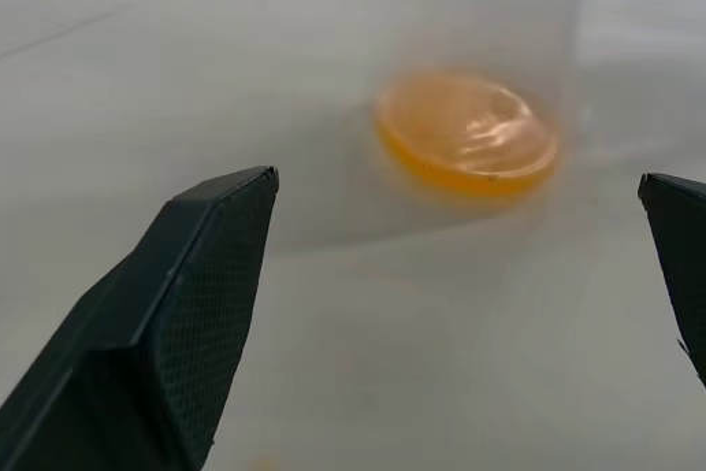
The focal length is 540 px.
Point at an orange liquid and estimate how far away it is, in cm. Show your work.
Location: (491, 129)
Opposite edges: (377, 109), (556, 158)
Apparent size = sqrt((556 - 377)^2 + (158 - 109)^2) = 186 px
Physical size: about 8.0 cm
Depth = focal length * physical size / apparent size = 540 * 8.0 / 186 = 23.2 cm
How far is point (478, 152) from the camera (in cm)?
22.5
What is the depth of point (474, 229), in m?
0.198
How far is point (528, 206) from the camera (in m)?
0.212
